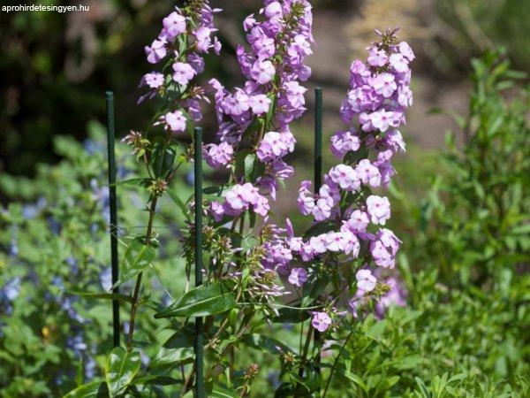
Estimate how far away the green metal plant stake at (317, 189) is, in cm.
228.1
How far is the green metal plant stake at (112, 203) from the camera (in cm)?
230.5
